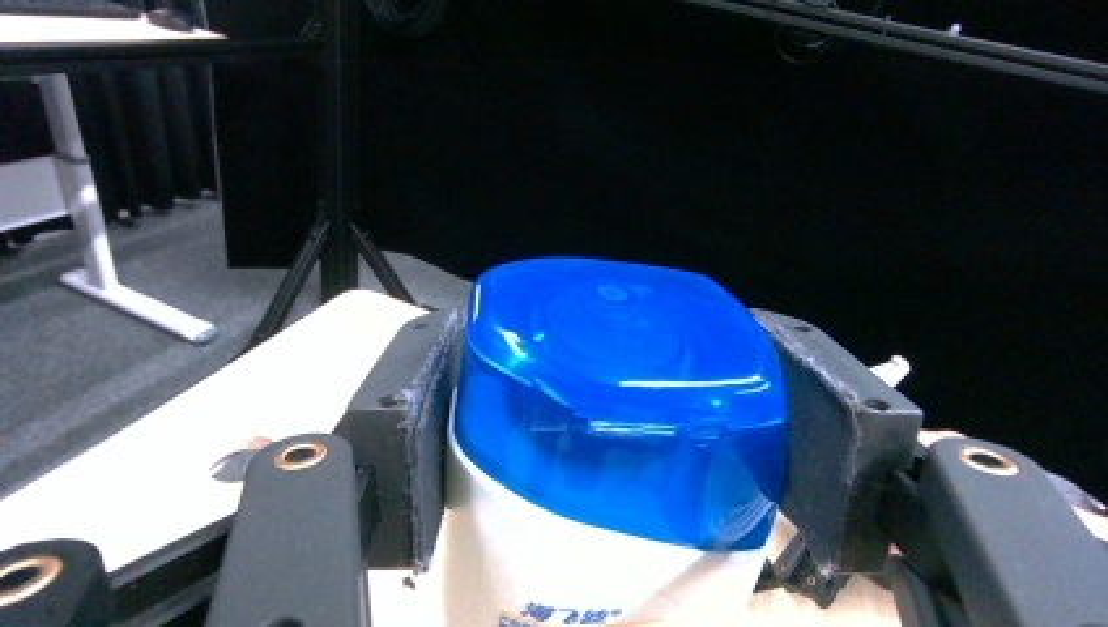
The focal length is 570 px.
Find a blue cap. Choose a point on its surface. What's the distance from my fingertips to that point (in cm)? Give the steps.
Where the fingertips would meet: at (602, 351), depth ≈ 11.4 cm
Blue cap: at (620, 414), depth ≈ 7.3 cm
Ahead = object depth - fingertip depth = 7.3 - 11.4 = -4.1 cm
Right of the fingertips ≈ -0.1 cm
Down from the fingertips ≈ 0.5 cm
Distance = sqrt(ahead^2 + right^2 + down^2) = sqrt((-4.1)^2 + (-0.1)^2 + 0.5^2) = 4.1 cm
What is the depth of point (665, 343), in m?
0.085
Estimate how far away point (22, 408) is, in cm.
120.2
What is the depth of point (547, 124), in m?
1.264
